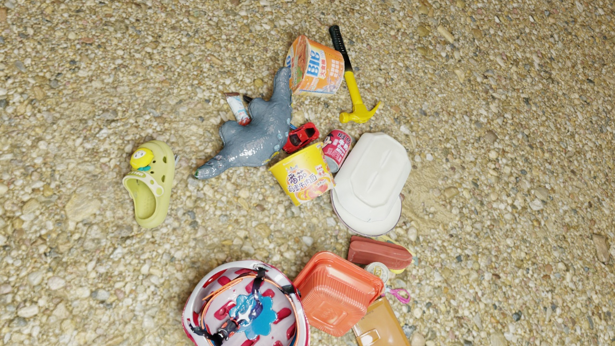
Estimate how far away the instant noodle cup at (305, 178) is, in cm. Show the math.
Endpoints: (268, 170), (322, 143)
True size ~ 13.9 cm
Apparent size = sqrt((322 - 268)**2 + (170 - 143)**2) = 60 px
Focal length ~ 440 px
Distance from the camera = focal length * true size / apparent size = 440 * 13.9 / 60 = 101.9 cm
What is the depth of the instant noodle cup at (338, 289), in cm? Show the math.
Endpoints: (355, 264), (309, 323)
True size ~ 15.4 cm
Apparent size = sqrt((355 - 309)**2 + (323 - 264)**2) = 75 px
Distance from the camera = focal length * true size / apparent size = 440 * 15.4 / 75 = 90.3 cm
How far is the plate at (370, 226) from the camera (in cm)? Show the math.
Endpoints: (332, 207), (400, 216)
True size ~ 17.0 cm
Apparent size = sqrt((400 - 332)**2 + (216 - 207)**2) = 69 px
Distance from the camera = focal length * true size / apparent size = 440 * 17.0 / 69 = 108.4 cm
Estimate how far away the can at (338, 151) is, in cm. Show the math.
Endpoints: (349, 135), (330, 171)
True size ~ 10.1 cm
Apparent size = sqrt((349 - 330)**2 + (171 - 135)**2) = 41 px
Distance from the camera = focal length * true size / apparent size = 440 * 10.1 / 41 = 108.4 cm
